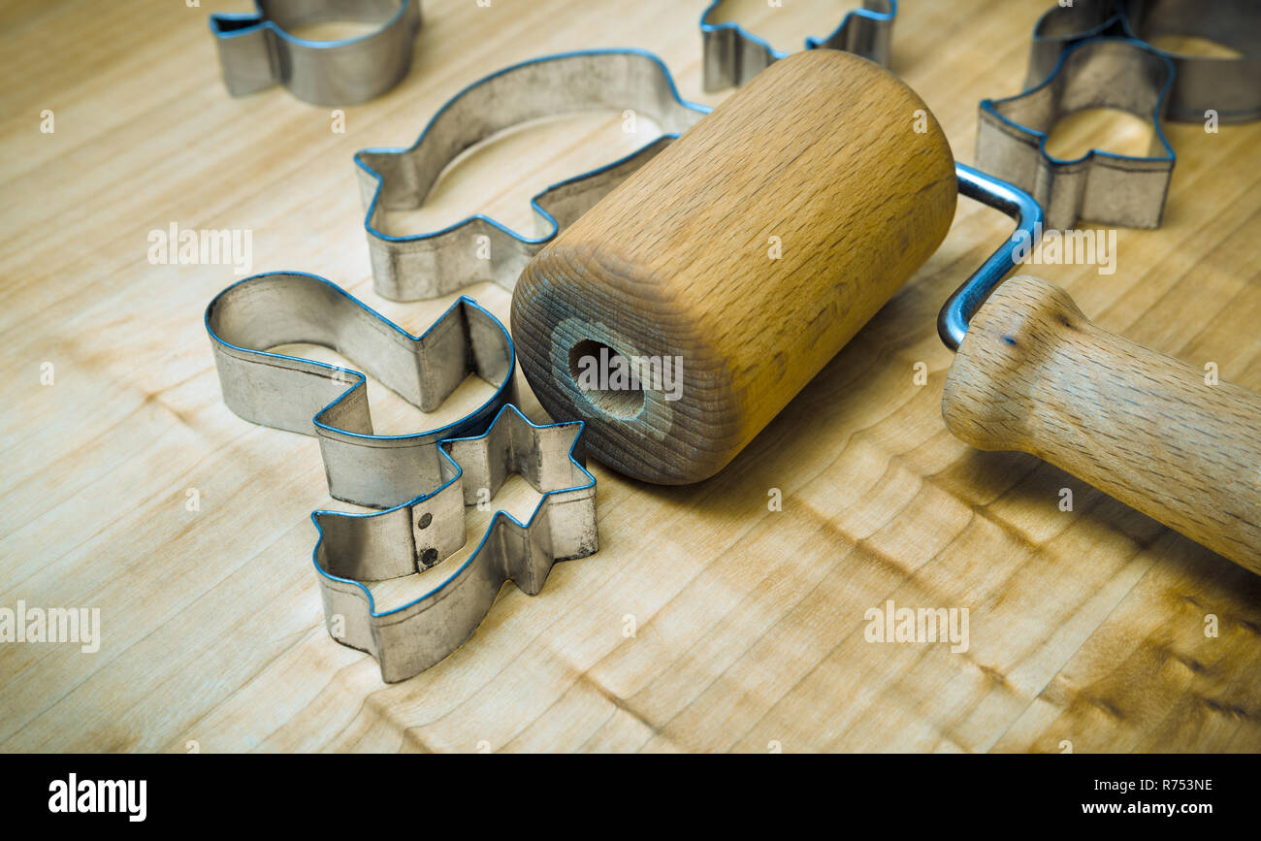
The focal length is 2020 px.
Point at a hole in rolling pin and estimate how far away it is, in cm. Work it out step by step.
Pixel: (605, 378)
Opposite edges: (574, 345), (638, 412)
Apparent size = √((638 − 574)² + (412 − 345)²) = 93 px
Physical size ≈ 1.6 cm
Depth = focal length × physical size ÷ apparent size = 2020 × 1.6 ÷ 93 = 34.8 cm
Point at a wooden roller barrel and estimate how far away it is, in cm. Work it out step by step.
Pixel: (735, 265)
Opposite edges: (554, 416), (917, 99)
Apparent size = √((917 − 554)² + (416 − 99)²) = 482 px
Physical size ≈ 8.1 cm
Depth = focal length × physical size ÷ apparent size = 2020 × 8.1 ÷ 482 = 33.9 cm
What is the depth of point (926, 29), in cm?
45.0
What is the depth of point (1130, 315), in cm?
37.8
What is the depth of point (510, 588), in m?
0.337
